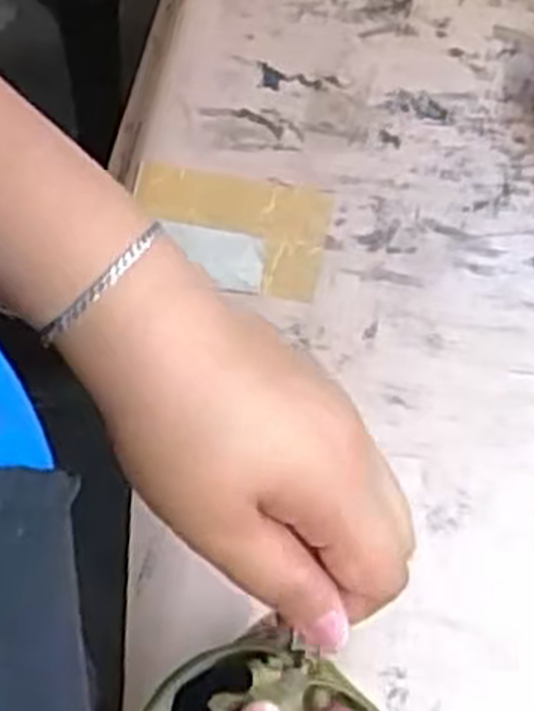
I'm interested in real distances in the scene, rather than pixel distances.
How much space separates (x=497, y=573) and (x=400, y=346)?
11.9 centimetres

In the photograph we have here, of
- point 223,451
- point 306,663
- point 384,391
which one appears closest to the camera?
point 223,451

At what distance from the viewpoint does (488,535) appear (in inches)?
20.16

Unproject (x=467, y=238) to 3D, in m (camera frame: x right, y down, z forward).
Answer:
(0.113, -0.068, 0.575)

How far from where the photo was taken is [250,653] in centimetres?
36.2

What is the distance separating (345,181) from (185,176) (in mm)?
94

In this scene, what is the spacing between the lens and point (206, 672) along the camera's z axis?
0.370 m

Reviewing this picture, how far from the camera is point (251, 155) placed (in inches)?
22.89

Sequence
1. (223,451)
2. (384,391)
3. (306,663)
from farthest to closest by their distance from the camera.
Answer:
(384,391) → (306,663) → (223,451)

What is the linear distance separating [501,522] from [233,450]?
0.810 feet

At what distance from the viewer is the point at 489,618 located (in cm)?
49.9

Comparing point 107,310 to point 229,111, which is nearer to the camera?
point 107,310

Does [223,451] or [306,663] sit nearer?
[223,451]

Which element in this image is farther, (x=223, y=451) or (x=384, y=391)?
(x=384, y=391)

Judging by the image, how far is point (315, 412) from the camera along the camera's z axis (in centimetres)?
32.9

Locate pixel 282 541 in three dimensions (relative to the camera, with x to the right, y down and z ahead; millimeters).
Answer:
(4, 56, 328)

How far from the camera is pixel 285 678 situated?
1.172 ft

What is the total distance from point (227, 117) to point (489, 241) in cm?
16.8

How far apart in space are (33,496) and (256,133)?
1.332 feet

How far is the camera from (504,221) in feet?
1.906

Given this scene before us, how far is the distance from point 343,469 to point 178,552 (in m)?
0.187

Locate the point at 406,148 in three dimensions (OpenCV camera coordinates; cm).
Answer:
(8.3, -12.4, 59.3)

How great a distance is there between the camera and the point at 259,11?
2.029ft
